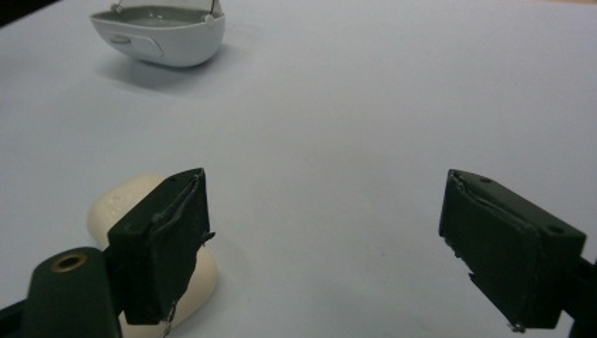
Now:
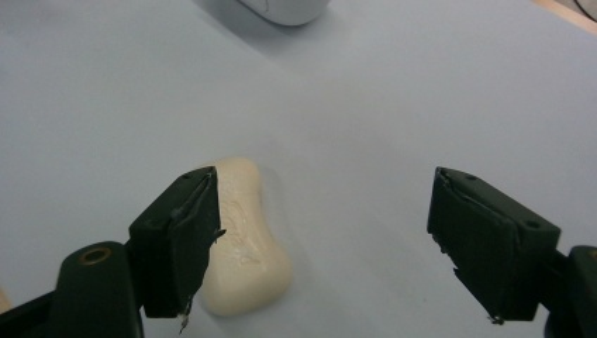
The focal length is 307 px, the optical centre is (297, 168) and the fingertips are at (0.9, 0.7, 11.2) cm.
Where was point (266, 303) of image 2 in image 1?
[201, 306]
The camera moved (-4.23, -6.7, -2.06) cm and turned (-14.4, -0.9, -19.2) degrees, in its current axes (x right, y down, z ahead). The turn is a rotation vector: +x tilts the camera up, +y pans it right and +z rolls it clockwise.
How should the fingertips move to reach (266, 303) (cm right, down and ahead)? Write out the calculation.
Match in image 1: (201, 306)
Lens distortion: small
Corrected for the turn = (201, 306) rotated by (14.4, 0.9, 19.2) degrees = (187, 187)
Shift in y = 187 - 303 = -116 px
Pixels from centre = 187 - 168 = 19 px
Depth = (focal length * move down - pixels from centre * move ahead) / shift = (307 * (-6.7) - 19 * (-2.06)) / (-116) = (-2056.9 - (-39.14)) / (-116) = -2017.76 / (-116) = 17.4 cm
Right of the camera = (x - centre x) * depth / focal length = (266 - 297) * 17.4 / 307 = -1.8 cm
Down from the camera = (y - centre y) * depth / focal length = (303 - 168) * 17.4 / 307 = 7.7 cm
From the fingertips = (right, down, depth) - fingertips = (-1.8, 7.7, 17.4) - (0.9, 0.7, 11.2) = (-2.7, 7.0, 6.2) cm
Would closing now pinch that exact spot? no
